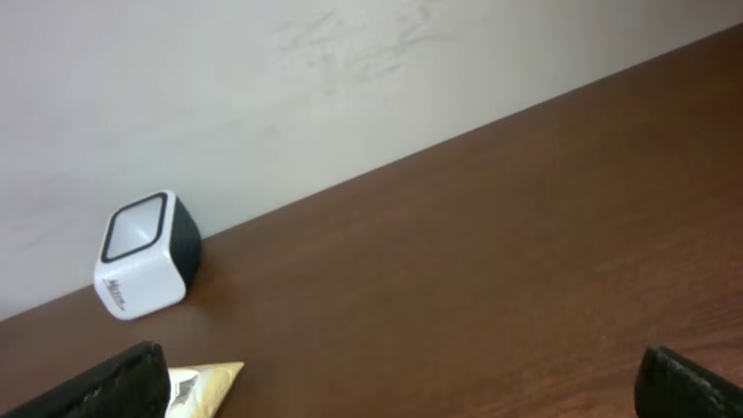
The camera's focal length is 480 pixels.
[INFO] the green packet lateral position vs fingertips (cm): left 14
[INFO] the green packet depth along approach from fingertips (cm): 17
[INFO] Up/down (gripper camera) from the gripper axis to the green packet: down
